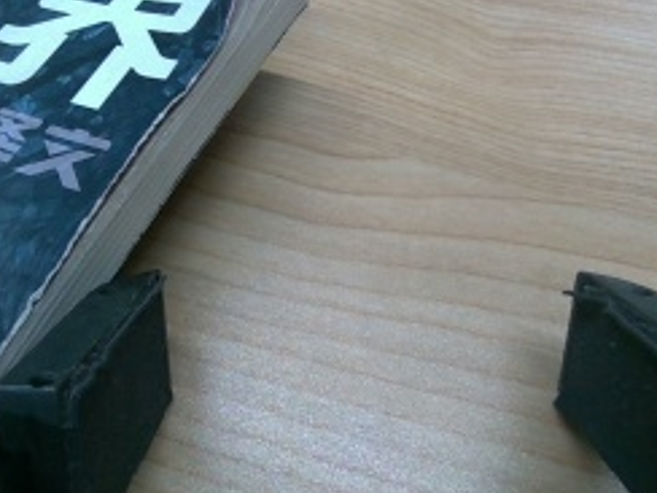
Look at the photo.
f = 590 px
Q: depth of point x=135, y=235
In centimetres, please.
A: 9.2 centimetres or so.
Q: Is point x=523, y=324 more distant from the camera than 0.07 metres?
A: yes
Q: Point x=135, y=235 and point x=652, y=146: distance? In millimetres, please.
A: 114 millimetres or so.
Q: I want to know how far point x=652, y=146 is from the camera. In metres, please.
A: About 0.135 metres.
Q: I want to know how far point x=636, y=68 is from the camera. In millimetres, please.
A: Depth: 148 millimetres.
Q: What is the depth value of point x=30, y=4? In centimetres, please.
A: I'd estimate 11.4 centimetres.
